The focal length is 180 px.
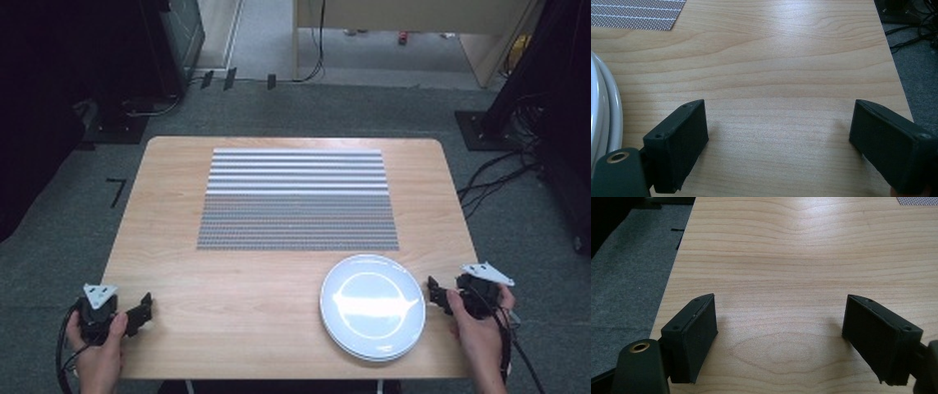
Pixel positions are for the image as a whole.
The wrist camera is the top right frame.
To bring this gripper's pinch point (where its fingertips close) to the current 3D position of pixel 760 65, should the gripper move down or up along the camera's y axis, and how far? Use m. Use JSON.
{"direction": "up", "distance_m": 0.030}

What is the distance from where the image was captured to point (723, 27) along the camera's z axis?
0.470 ft

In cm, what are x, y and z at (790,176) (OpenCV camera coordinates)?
(1.4, 4.0, 9.2)

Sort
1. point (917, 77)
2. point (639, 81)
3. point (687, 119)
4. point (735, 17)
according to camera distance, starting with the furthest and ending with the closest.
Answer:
point (917, 77)
point (735, 17)
point (639, 81)
point (687, 119)

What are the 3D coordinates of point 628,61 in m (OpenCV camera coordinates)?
(-0.099, -0.027, 0.128)

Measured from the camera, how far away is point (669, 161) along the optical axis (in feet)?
0.198

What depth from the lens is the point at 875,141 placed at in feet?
0.237

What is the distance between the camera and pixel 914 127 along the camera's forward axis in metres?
0.061

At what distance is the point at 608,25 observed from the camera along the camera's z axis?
14.4 cm

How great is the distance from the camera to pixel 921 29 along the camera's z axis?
47.56 inches

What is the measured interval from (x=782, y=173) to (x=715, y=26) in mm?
121

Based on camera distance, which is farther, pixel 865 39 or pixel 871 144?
pixel 865 39

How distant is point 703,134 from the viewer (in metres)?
0.085

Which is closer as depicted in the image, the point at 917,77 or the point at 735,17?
the point at 735,17

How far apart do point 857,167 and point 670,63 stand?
0.445 feet

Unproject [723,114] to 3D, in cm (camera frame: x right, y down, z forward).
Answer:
(-2.4, 1.0, 10.8)

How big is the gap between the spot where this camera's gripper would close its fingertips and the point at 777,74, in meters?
0.025

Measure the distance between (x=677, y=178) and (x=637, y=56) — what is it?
10.7cm

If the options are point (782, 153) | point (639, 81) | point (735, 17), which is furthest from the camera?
point (735, 17)

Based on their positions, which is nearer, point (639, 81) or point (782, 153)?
point (782, 153)

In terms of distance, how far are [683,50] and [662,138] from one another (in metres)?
0.093

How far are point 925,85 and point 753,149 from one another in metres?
1.291

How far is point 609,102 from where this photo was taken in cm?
8.9

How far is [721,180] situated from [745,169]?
0.043 feet

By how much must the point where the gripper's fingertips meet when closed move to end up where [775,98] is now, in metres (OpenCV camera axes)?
(-0.002, -0.007, 0.001)

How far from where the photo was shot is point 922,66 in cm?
105.8

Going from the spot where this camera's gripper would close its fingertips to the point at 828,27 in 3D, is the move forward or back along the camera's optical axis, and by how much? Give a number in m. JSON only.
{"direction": "forward", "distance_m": 0.030}
